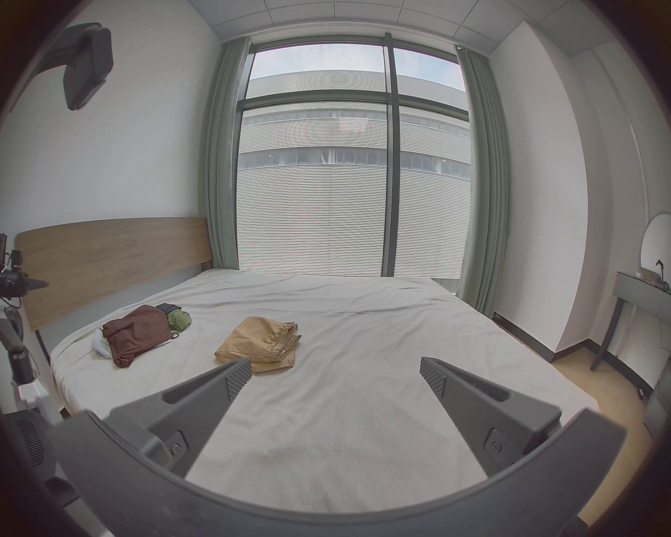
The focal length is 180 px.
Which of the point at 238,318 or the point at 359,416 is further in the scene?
the point at 238,318

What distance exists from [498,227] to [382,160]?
46.99 inches

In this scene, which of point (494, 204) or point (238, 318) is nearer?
point (238, 318)

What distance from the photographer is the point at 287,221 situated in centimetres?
153.8

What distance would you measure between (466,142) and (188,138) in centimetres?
250.4

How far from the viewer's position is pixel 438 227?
4.633 feet

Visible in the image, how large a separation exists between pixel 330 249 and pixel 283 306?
828mm

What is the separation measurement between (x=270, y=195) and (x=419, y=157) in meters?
1.356

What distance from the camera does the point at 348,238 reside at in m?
1.569

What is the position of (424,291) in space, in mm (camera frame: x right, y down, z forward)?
(606, 155, 1139)

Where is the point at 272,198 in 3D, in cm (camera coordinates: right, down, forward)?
(-55.9, -62.6, 150.3)

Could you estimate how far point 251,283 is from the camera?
3.870 feet

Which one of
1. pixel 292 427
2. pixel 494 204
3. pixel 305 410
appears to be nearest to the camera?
pixel 292 427

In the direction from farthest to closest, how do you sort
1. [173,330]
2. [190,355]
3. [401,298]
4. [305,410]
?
1. [401,298]
2. [173,330]
3. [190,355]
4. [305,410]

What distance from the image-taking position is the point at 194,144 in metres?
1.141

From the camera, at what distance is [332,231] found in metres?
1.557

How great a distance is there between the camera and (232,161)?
4.500 ft

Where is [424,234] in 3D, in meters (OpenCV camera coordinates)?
(0.768, -0.292, 1.436)

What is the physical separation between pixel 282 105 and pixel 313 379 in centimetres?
209.7

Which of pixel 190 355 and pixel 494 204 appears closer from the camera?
pixel 190 355

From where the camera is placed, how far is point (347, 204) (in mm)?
1515

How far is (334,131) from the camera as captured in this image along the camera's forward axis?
4.551 ft

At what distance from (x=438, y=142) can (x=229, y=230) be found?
6.675 ft
